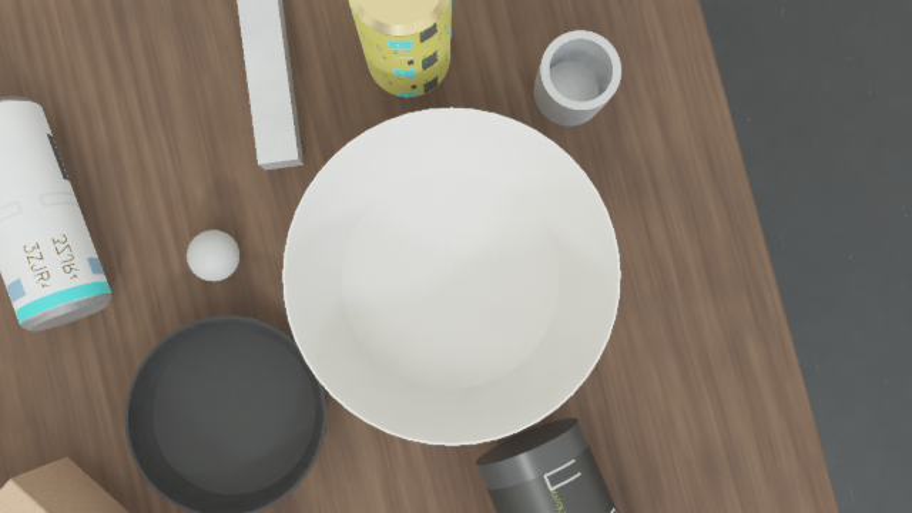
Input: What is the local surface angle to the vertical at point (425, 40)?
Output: 0 deg.
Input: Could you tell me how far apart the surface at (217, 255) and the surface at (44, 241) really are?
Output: 4 inches.
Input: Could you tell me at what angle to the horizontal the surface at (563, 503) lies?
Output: 7 deg.
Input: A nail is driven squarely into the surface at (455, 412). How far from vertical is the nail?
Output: 67 deg.
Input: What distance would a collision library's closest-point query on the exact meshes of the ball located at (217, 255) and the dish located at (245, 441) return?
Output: 1 inch.
